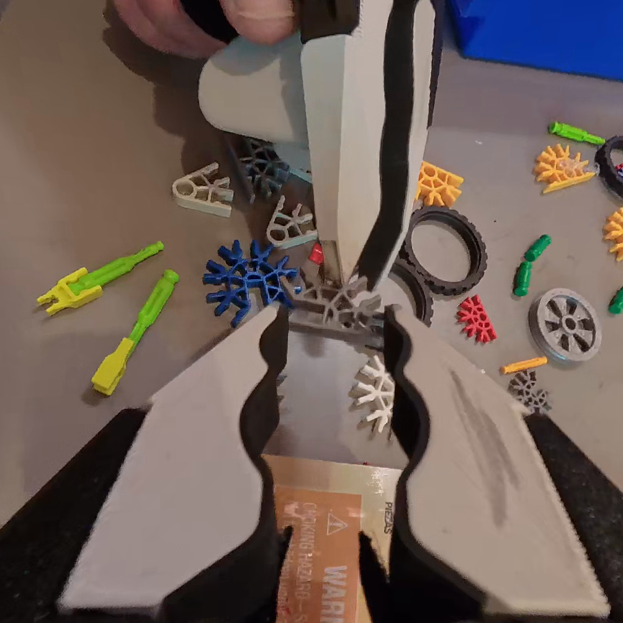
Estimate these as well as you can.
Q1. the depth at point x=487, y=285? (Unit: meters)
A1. About 0.239m.

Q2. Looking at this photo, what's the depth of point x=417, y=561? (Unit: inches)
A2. I'd estimate 2.6in.

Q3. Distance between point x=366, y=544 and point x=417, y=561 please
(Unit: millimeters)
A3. Straight line: 107mm.

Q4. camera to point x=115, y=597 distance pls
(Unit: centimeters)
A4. About 6.1cm.

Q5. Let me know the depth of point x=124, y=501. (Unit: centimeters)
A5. Estimated at 7.5cm.

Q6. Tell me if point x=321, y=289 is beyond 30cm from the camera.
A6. No.

